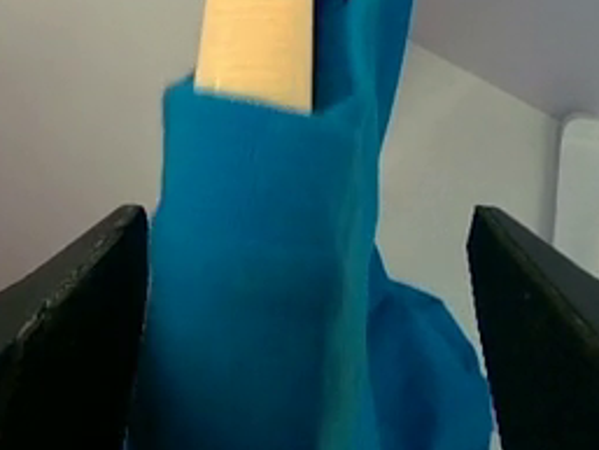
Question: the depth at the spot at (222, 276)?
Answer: ~4.4 inches.

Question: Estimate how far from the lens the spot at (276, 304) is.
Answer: ~4.4 inches.

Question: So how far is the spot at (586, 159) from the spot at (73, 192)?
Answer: ~13.0 inches.

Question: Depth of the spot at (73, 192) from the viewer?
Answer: ~23.4 inches.

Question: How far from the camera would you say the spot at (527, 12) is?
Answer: ~21.8 inches.

